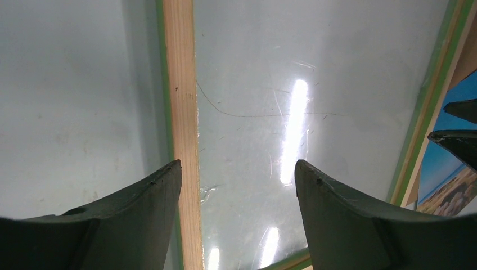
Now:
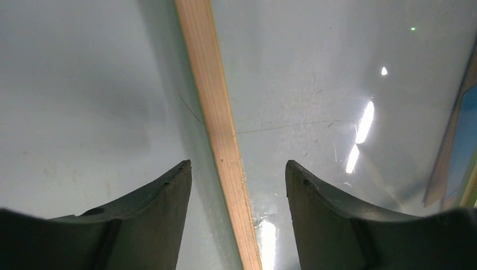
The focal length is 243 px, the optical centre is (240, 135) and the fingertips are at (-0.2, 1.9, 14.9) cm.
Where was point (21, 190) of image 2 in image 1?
[34, 158]
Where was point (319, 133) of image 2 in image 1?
[315, 124]
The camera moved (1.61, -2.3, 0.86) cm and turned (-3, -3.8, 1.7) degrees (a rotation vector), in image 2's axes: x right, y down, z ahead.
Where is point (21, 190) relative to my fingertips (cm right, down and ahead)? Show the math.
Match in image 1: (34, 158)
Lens distortion: small
Without the rotation = (34, 158) rotated by (3, 3.8, -1.7) degrees = (62, 150)
Disparity in x = 62 - 21 = 41 px
Pixels from centre = 62 - 240 = -178 px
Depth = (focal length * move right - pixels from centre * move ahead) / disparity = (243 * 1.61 - (-178) * 0.86) / 41 = (391.23 - (-153.08)) / 41 = 544.31 / 41 = 13.3 cm
Right of the camera = (x - centre x) * depth / focal length = (21 - 240) * 13.3 / 243 = -12.0 cm
Down from the camera = (y - centre y) * depth / focal length = (190 - 135) * 13.3 / 243 = 3.0 cm
From the fingertips = (right, down, depth) - fingertips = (-12.0, 3.0, 13.3) - (-0.2, 1.9, 14.9) = (-11.8, 1.1, -1.6) cm
Would closing now pinch that exact spot? no
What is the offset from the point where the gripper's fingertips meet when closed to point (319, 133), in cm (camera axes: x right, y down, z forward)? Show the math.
Match in image 1: (315, 124)
Lens distortion: small
Without the rotation = (315, 124) rotated by (3, 3.8, -1.7) degrees = (333, 108)
Disparity in y = 108 - 133 = -25 px
Pixels from centre = 108 - 135 = -27 px
Depth = (focal length * move down - pixels from centre * move ahead) / disparity = (243 * (-2.3) - (-27) * 0.86) / (-25) = (-558.9 - (-23.22)) / (-25) = -535.68 / (-25) = 21.4 cm
Right of the camera = (x - centre x) * depth / focal length = (319 - 240) * 21.4 / 243 = 7.0 cm
Down from the camera = (y - centre y) * depth / focal length = (133 - 135) * 21.4 / 243 = -0.2 cm
From the fingertips = (right, down, depth) - fingertips = (7.0, -0.2, 21.4) - (-0.2, 1.9, 14.9) = (7.2, -2.1, 6.5) cm
Would closing now pinch that exact spot? no
